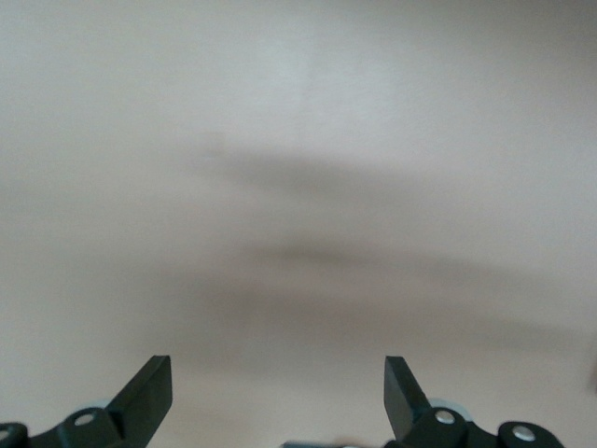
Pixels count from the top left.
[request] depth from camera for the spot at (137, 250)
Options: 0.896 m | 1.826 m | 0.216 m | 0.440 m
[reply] 0.440 m
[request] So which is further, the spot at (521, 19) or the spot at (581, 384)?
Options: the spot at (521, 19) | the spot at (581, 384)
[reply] the spot at (581, 384)
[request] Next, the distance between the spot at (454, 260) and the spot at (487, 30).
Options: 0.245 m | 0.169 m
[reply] 0.245 m
